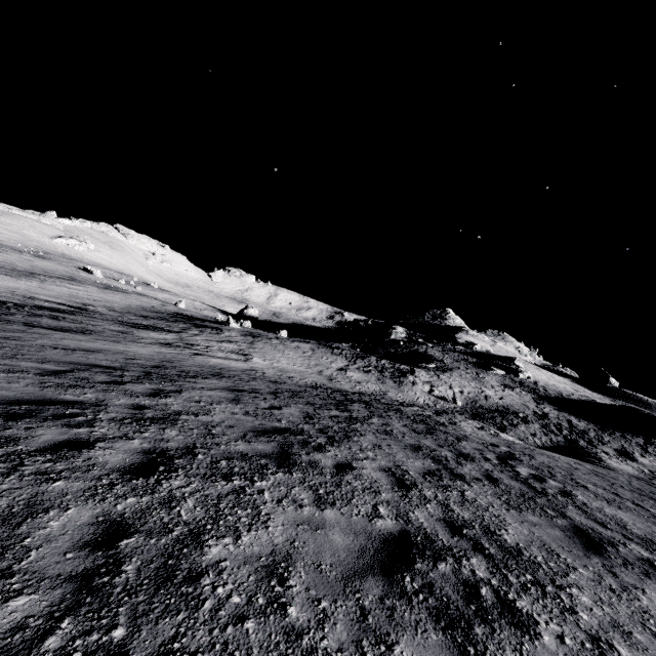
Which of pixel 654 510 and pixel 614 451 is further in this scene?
pixel 614 451

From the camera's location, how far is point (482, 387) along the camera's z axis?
33312 mm

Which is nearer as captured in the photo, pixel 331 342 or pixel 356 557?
pixel 356 557

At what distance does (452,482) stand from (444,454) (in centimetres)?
249

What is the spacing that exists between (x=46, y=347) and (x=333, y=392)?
11.9m

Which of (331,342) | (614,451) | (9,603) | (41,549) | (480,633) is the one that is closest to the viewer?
(9,603)

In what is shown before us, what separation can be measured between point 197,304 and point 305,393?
65.4 metres

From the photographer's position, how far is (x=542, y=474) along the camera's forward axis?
9.70 metres

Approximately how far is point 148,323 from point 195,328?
406cm

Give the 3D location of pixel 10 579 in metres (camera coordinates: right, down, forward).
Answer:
(-2.03, 1.61, 2.10)

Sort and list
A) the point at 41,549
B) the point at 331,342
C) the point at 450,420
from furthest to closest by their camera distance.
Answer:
the point at 331,342, the point at 450,420, the point at 41,549

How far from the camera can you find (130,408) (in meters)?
6.24

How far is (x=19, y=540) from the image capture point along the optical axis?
7.98ft

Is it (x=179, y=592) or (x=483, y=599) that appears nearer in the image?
(x=179, y=592)

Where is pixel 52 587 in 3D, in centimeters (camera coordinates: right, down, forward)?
(-178, 168, 212)

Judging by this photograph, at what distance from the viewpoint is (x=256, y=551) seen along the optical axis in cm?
298

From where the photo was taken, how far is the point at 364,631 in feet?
7.85

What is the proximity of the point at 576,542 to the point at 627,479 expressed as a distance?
12.4m

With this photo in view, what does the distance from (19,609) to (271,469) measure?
322 cm

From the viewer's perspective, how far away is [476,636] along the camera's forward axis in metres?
2.63

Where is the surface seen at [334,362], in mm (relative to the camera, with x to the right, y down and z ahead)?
(580, 2992, 28578)

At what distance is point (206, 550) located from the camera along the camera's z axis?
9.29 ft

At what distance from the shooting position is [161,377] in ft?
32.4
